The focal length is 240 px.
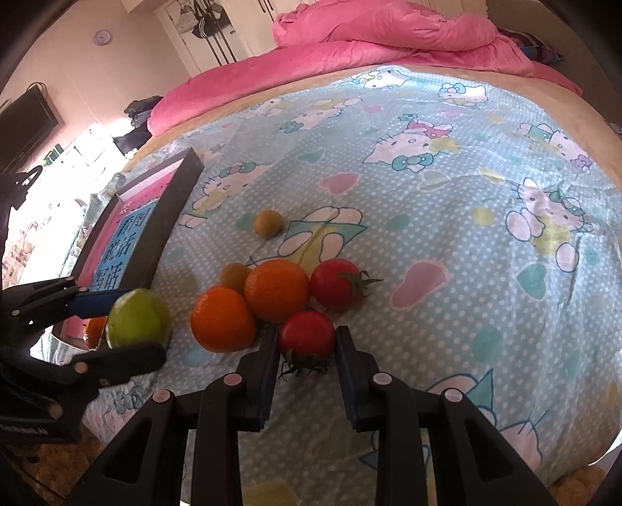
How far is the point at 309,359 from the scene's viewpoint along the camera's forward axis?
105 millimetres

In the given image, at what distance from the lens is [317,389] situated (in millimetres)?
115

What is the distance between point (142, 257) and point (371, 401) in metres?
0.24

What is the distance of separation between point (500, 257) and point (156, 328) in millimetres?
212

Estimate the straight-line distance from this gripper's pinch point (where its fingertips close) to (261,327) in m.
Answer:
0.04

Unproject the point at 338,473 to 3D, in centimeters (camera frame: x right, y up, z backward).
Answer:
(1.5, -9.7, -8.4)

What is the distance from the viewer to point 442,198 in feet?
0.51

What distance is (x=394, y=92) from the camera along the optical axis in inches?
11.53

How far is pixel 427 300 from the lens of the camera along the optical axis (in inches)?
4.72

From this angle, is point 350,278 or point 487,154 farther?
point 487,154

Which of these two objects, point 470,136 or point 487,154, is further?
point 470,136

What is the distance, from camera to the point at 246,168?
0.876ft

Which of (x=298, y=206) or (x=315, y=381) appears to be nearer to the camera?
(x=315, y=381)

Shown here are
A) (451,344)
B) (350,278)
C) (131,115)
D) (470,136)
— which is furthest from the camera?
(131,115)

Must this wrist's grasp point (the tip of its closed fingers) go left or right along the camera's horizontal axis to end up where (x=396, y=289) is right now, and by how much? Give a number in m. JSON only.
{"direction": "right", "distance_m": 0.051}

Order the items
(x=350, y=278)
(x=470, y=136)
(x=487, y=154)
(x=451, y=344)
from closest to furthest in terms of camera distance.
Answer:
1. (x=451, y=344)
2. (x=350, y=278)
3. (x=487, y=154)
4. (x=470, y=136)

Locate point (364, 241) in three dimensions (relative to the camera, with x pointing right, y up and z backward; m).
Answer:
(0.039, 0.021, -0.161)

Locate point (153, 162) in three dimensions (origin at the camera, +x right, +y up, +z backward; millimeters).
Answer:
(-368, 260, -435)

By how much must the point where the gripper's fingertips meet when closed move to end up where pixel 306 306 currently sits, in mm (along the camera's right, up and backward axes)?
(-2, 16, -14)

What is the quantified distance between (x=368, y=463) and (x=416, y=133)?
0.29 meters

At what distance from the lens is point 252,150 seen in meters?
0.29

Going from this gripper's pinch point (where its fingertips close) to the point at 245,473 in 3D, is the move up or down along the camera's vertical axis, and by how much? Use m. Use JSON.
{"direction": "down", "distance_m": 0.076}

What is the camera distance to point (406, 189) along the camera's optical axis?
173mm

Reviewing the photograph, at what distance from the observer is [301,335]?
0.11 metres

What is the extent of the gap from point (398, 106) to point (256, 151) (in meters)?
0.21

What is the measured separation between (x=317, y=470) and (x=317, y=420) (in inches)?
1.10

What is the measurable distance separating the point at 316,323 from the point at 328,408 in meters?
0.04
